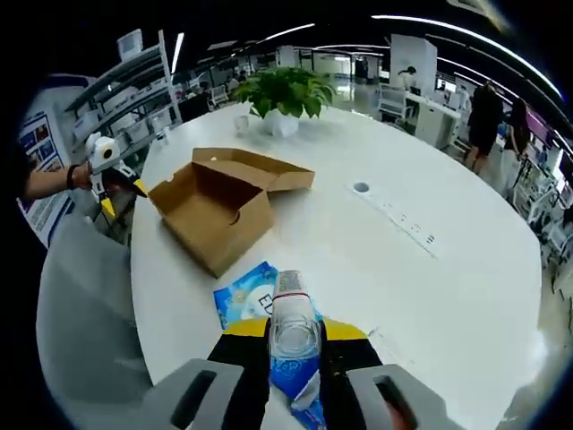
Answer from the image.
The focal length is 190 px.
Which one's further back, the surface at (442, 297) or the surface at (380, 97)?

the surface at (380, 97)

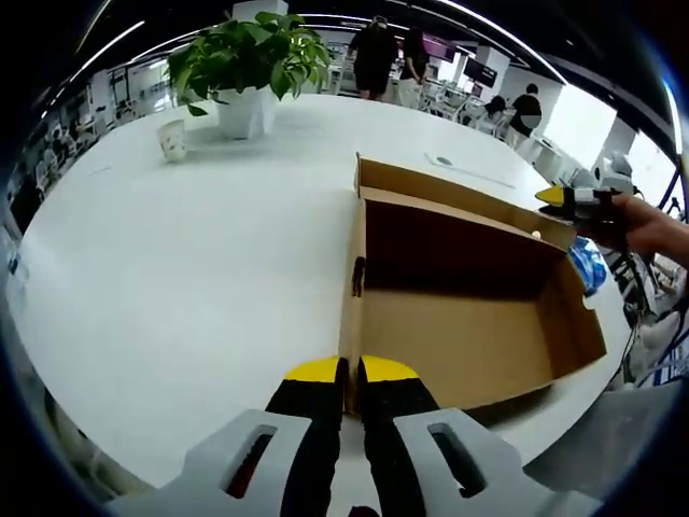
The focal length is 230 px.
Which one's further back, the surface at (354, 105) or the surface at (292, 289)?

the surface at (354, 105)

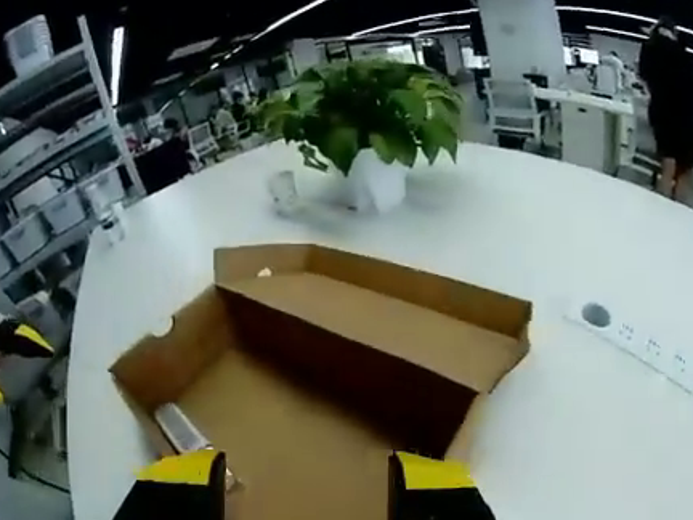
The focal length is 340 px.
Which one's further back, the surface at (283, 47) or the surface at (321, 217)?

the surface at (283, 47)

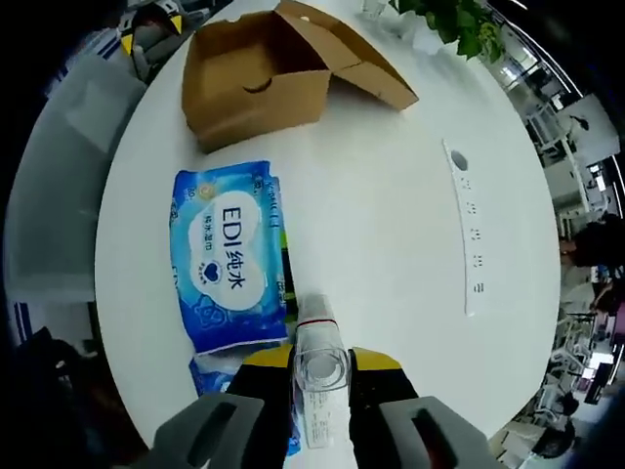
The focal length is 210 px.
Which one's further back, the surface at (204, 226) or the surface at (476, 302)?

the surface at (476, 302)

